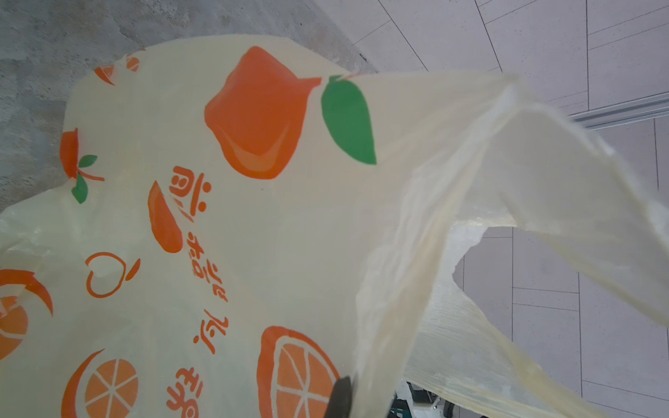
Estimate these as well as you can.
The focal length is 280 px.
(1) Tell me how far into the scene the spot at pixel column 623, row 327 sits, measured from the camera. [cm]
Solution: 53.3 centimeters
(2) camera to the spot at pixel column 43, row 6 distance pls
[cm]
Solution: 23.5 centimeters
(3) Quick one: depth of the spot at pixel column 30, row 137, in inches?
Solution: 8.8 inches
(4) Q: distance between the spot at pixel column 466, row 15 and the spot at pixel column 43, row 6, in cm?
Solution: 49.9 centimeters
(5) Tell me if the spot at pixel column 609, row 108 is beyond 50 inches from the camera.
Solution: nope
